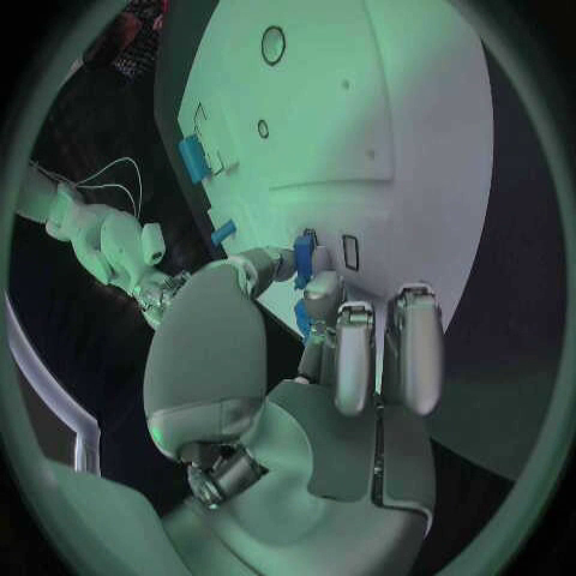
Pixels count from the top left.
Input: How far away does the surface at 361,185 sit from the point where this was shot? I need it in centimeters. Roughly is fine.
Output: 8 centimeters
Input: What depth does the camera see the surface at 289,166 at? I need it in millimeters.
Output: 108 millimeters
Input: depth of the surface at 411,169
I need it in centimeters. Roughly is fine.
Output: 6 centimeters
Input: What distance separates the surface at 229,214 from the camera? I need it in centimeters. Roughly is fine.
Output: 23 centimeters
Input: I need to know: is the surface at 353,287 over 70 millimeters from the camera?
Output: Yes
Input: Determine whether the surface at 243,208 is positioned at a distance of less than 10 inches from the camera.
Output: Yes
